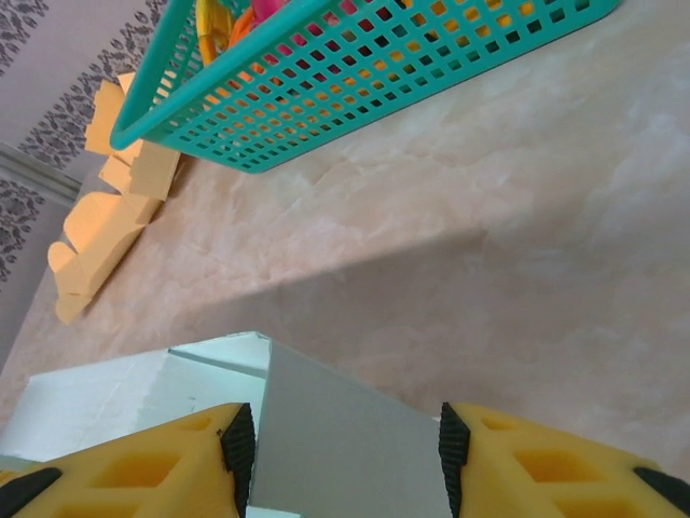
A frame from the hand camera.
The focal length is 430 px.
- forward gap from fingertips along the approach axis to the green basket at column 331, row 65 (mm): 192
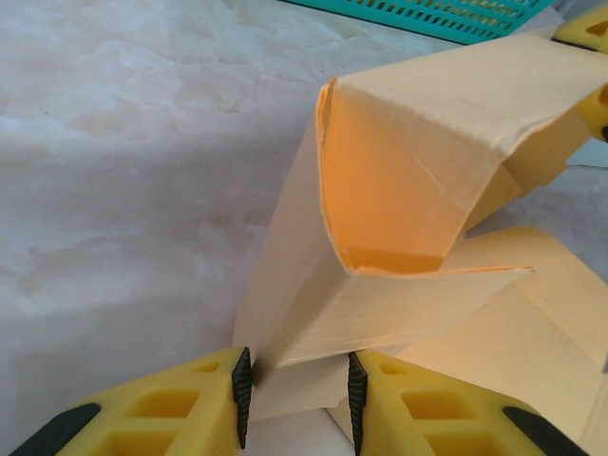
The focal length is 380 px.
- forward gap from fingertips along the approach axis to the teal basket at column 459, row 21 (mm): 334
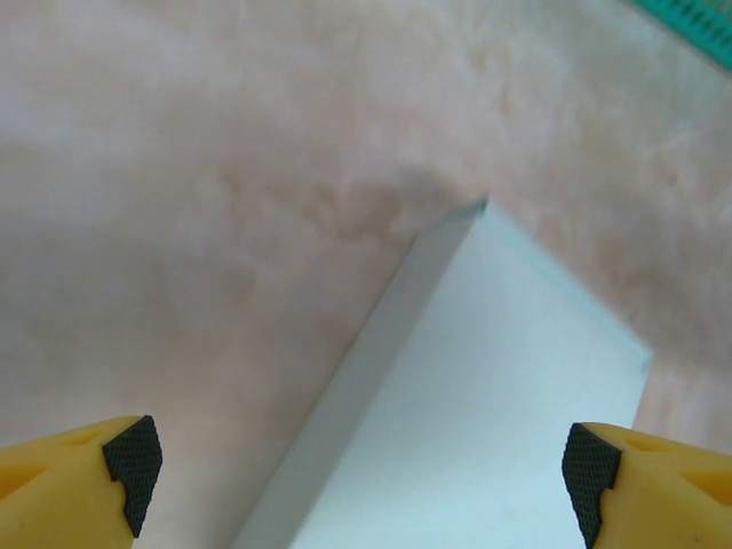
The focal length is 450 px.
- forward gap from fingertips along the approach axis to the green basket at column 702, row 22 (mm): 260
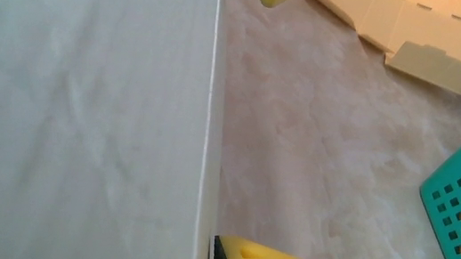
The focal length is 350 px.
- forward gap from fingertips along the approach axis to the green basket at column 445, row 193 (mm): 150
